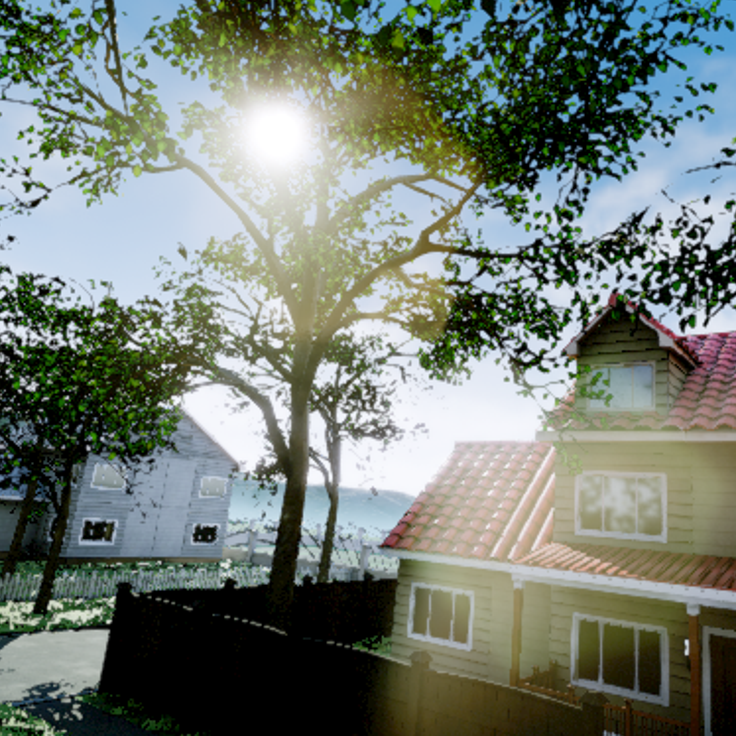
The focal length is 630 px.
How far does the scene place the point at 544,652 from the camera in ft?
47.0

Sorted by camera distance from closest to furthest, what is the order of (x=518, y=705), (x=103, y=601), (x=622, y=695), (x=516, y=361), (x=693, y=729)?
(x=518, y=705), (x=693, y=729), (x=622, y=695), (x=516, y=361), (x=103, y=601)

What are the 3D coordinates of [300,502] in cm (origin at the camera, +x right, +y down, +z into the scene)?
(-162, 350, 1683)

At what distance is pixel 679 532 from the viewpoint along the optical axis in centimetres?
1210

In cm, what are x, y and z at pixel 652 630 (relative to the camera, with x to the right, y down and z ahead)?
(573, 524, 1207)

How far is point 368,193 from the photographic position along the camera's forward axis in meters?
18.9

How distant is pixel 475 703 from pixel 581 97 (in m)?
8.31

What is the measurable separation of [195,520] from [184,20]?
1428 inches

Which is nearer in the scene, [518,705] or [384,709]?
[518,705]

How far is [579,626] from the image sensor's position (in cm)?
1308

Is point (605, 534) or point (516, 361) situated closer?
point (605, 534)

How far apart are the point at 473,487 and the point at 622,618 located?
625 cm

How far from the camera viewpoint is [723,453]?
1186 centimetres

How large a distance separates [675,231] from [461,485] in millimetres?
11084

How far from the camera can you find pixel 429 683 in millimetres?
9649

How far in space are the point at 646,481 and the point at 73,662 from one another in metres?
15.3

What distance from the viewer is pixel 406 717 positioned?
385 inches

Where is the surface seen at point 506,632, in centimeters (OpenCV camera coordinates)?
(345, 637, 1503)

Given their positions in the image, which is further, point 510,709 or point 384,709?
point 384,709

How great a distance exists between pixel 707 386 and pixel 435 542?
788 centimetres

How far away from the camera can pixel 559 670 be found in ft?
43.0

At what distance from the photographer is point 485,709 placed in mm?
8969

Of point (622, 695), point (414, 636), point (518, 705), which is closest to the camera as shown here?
point (518, 705)
